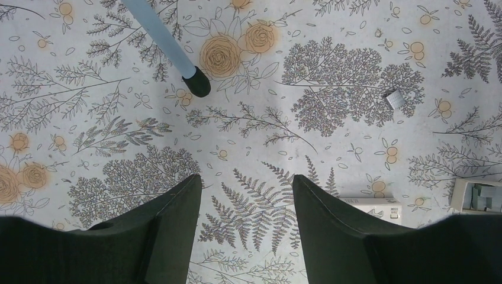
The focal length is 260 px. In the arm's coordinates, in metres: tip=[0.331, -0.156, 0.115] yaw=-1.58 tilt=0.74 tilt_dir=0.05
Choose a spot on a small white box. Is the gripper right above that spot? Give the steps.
Small white box: pixel (384, 208)
Going straight down, the gripper lands at: (255, 149)
Offset right in the image ≈ 0.121 m
Offset up in the image ≈ -0.052 m
Image right, in the arm's axes = (cos(yaw), sin(yaw)) = (cos(-1.58), sin(-1.58)) = (-0.009, -1.000)
Image up, in the arm's axes = (-sin(yaw), cos(yaw)) = (1.000, -0.009)
Move = offset right × image right + offset up × image up = 0.121 × (-0.009, -1.000) + (-0.052) × (1.000, -0.009) = (-0.053, -0.121) m
Target = tip + move = (0.331, -0.156) + (-0.053, -0.121) = (0.278, -0.277) m
Length of the move = √((-0.053)² + (-0.121)²) = 0.132 m
Lined up (within 0.02 m)? 0.132 ≥ 0.02, so no
